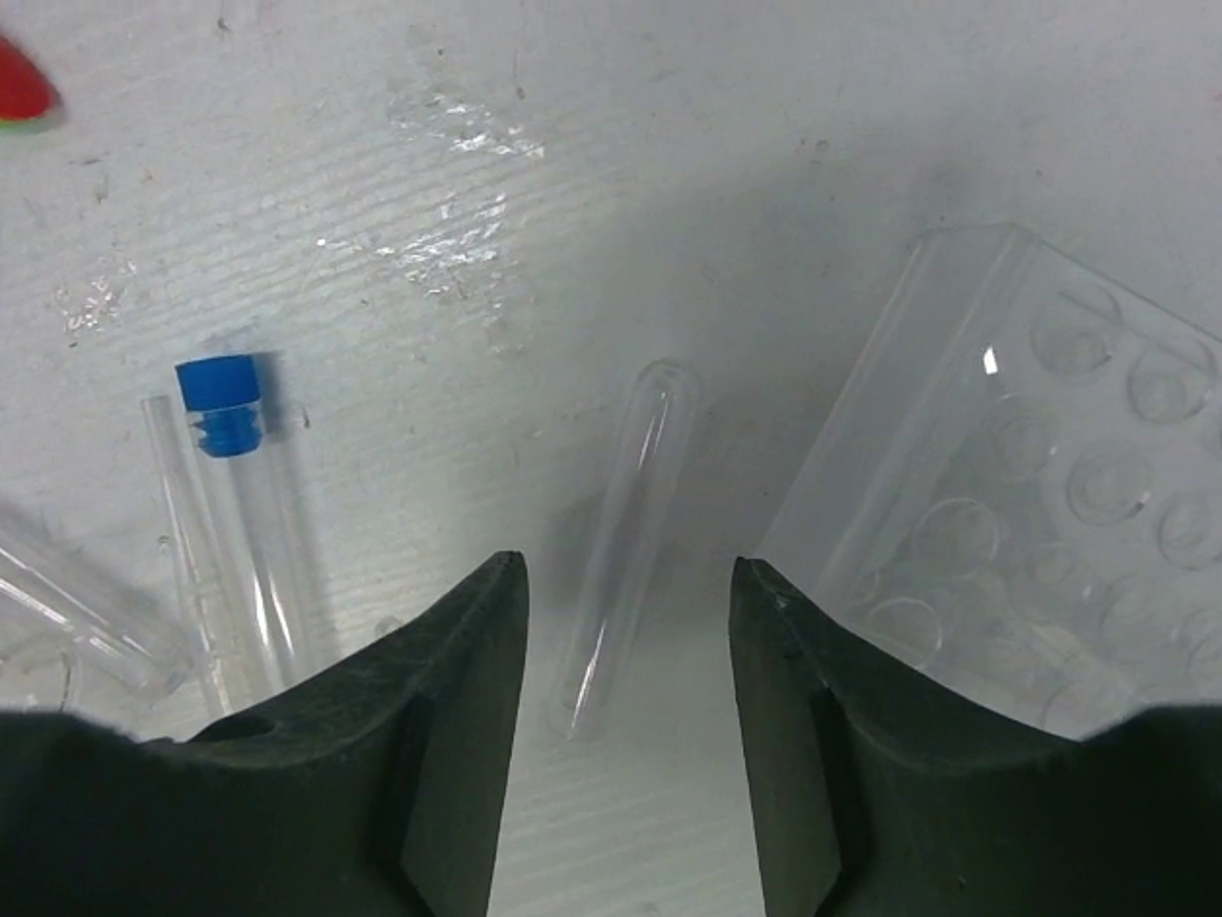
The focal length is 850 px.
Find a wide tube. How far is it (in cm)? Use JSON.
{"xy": [664, 403], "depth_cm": 16.3}
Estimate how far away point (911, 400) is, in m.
0.165
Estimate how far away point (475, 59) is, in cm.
14.7
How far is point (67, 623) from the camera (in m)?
0.167
